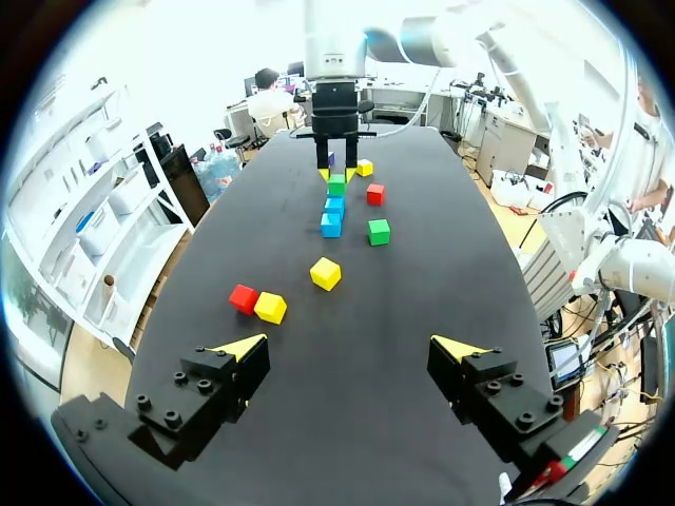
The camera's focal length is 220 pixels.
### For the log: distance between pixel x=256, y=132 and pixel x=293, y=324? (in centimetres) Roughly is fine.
266

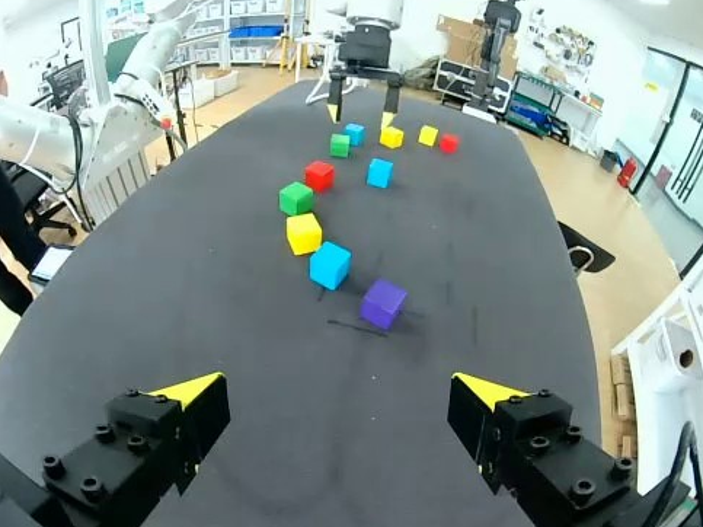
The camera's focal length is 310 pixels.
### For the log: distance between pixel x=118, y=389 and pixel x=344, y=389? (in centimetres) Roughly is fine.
21

